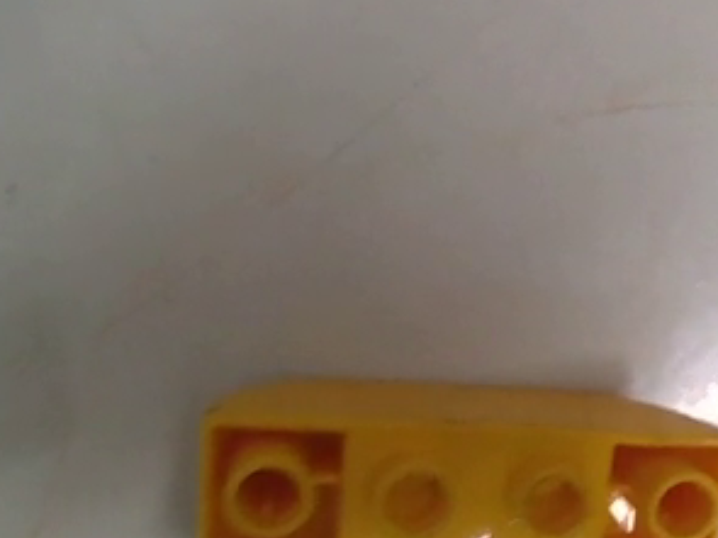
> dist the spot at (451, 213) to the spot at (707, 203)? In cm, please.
About 3.5 cm, straight-line.
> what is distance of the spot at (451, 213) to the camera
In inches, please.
The depth is 4.9 in.
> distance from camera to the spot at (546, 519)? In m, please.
0.110 m or so.
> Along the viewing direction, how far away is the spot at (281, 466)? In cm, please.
Approximately 10.5 cm.
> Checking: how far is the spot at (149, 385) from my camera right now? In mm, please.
Around 124 mm.
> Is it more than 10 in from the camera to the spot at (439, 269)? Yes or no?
no
